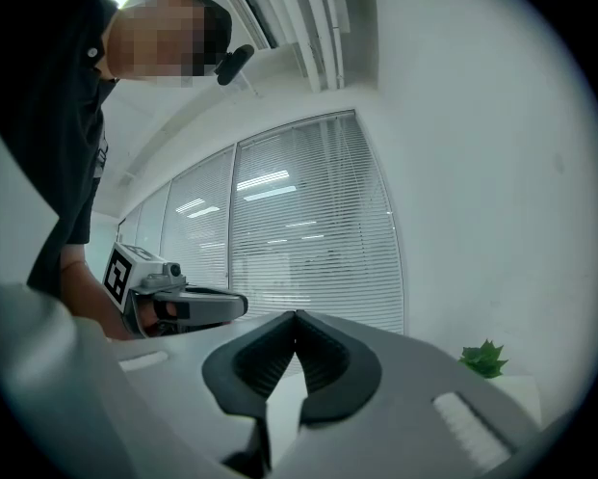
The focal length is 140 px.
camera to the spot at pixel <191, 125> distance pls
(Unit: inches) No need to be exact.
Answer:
67 inches
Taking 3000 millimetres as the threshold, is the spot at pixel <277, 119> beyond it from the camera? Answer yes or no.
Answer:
No
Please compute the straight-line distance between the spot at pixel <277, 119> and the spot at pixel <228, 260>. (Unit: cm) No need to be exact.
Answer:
133 centimetres
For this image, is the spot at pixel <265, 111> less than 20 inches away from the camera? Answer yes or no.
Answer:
No
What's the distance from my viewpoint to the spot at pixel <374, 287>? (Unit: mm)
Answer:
751 millimetres
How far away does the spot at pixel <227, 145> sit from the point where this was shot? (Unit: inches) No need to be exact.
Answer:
49 inches
